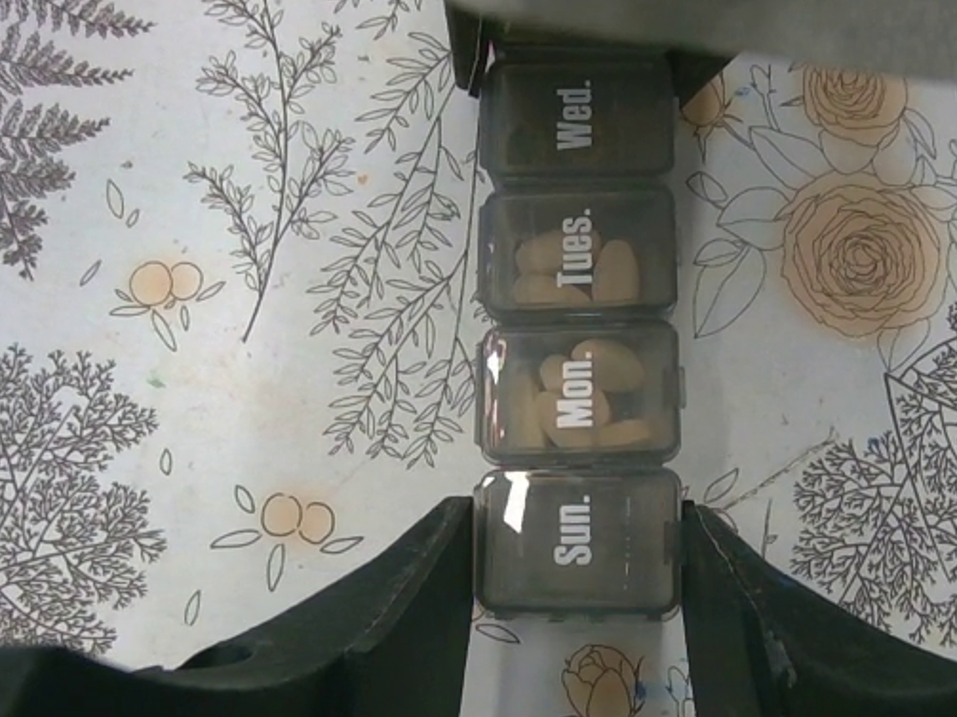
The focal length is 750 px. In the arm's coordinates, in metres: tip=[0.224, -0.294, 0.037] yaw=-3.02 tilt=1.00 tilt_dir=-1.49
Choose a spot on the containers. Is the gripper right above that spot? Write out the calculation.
Containers: pixel (579, 404)
Where the gripper would land: (579, 519)
Offset right in the picture ≈ 0.000 m
Offset up in the picture ≈ 0.022 m
Picture right, in the arm's axes = (cos(yaw), sin(yaw)) = (cos(-3.02), sin(-3.02)) = (-0.993, -0.121)
Picture up, in the arm's axes = (-sin(yaw), cos(yaw)) = (0.121, -0.993)
Move = offset right × picture right + offset up × picture up = 0.000 × (-0.993, -0.121) + 0.022 × (0.121, -0.993) = (0.003, -0.022) m
Target = tip + move = (0.224, -0.294) + (0.003, -0.022) = (0.227, -0.316) m
Distance to move = √(0.003² + (-0.022)²) = 0.022 m
Lined up (within 0.02 m)? 0.022 ≥ 0.02, so no
